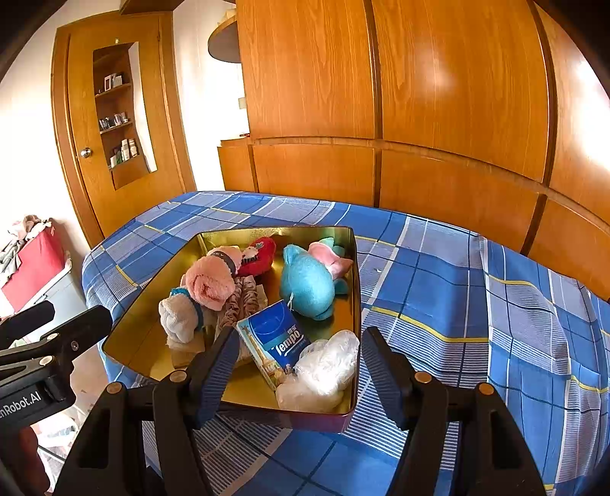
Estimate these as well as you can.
The camera is separated from point (333, 194) by 56.4 centimeters.
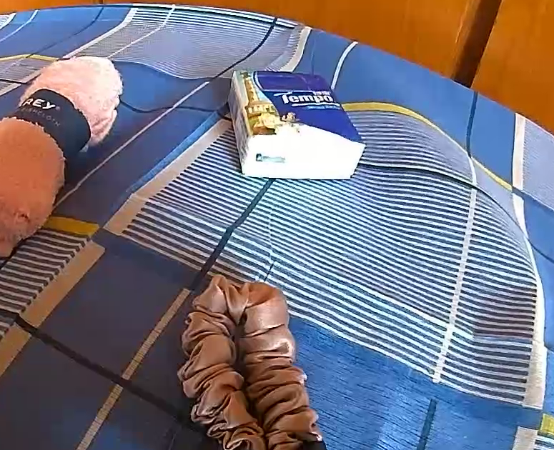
The camera is separated from point (386, 444) by 11.9 centimeters.
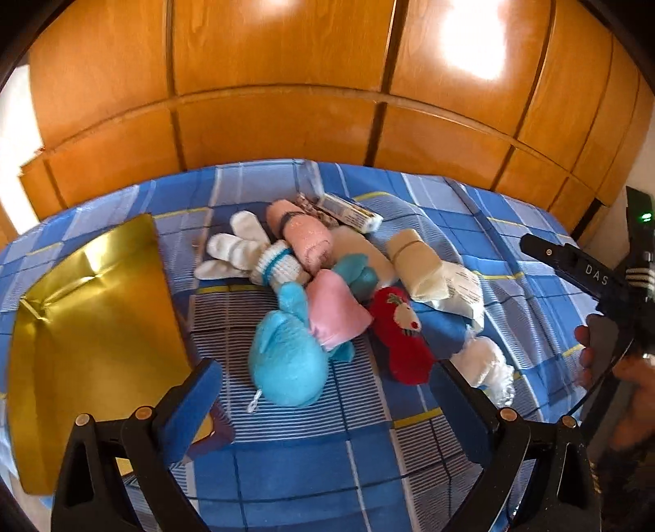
The camera is separated from point (396, 464) by 16.0 centimeters.
